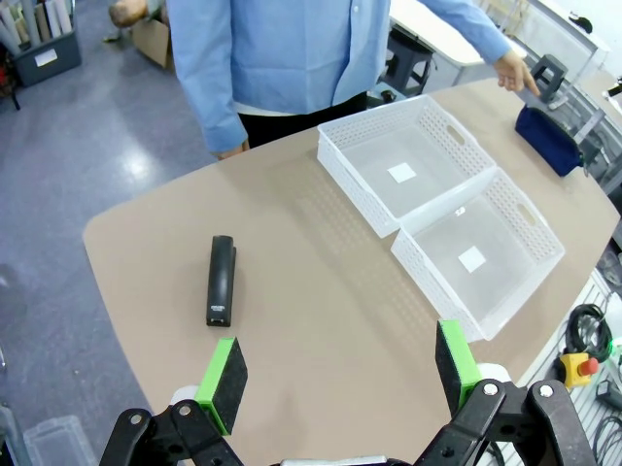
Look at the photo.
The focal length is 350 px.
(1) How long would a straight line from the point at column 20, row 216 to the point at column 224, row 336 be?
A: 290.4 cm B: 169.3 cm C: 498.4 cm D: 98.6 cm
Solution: B
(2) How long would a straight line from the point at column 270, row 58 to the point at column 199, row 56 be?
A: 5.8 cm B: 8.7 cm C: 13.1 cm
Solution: C
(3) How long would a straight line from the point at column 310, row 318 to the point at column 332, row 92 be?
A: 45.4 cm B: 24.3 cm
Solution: A
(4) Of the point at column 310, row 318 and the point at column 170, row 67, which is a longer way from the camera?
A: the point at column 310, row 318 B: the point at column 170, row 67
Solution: B
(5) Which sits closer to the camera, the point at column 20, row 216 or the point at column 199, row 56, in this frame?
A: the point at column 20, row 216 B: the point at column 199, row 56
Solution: B
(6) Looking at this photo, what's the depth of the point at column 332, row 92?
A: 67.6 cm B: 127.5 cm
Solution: A
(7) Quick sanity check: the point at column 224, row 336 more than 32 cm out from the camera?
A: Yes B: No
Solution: A
